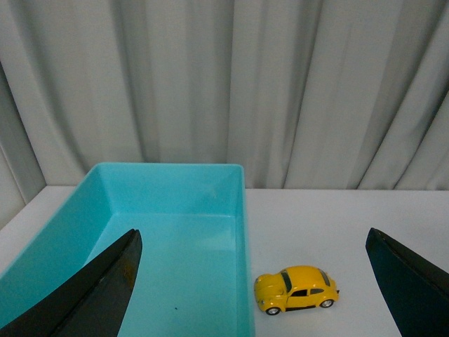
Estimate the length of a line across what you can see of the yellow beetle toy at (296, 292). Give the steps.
True size ~ 5.0 cm
Opposite edges: (292, 266), (299, 308)
Size in pixels = sqrt((299 - 292)**2 + (308 - 266)**2) = 43 px
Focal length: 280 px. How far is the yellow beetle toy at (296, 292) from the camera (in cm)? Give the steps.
Distance from the camera = focal length * true size / size in pixels = 280 * 5.0 / 43 = 32.6 cm
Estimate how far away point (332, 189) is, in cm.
57.9
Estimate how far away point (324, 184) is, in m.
0.568
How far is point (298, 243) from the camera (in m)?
0.452
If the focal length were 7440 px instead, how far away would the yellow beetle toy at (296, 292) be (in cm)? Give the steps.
Distance from the camera = focal length * true size / size in pixels = 7440 * 5.0 / 43 = 865.1 cm
